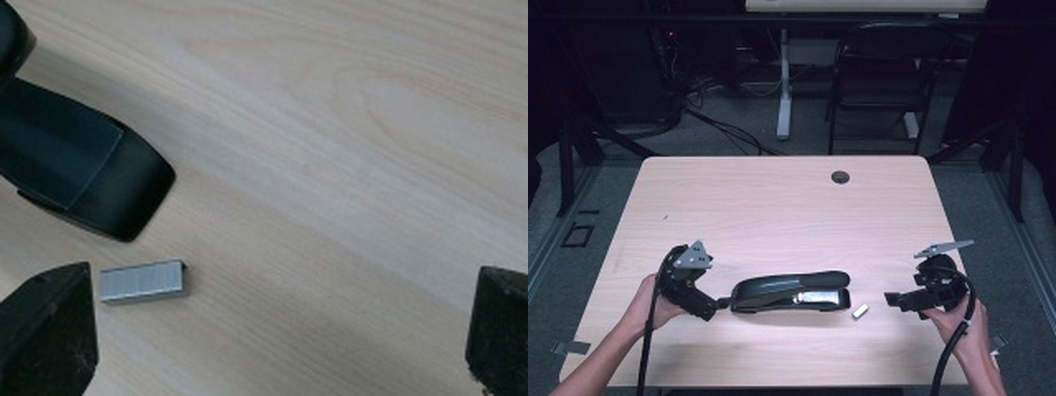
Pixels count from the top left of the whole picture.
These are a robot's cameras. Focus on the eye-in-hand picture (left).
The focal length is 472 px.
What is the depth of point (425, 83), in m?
0.197
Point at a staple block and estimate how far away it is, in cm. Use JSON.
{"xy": [144, 282], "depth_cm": 18.2}
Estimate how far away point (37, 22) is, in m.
0.252
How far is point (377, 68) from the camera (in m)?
0.204
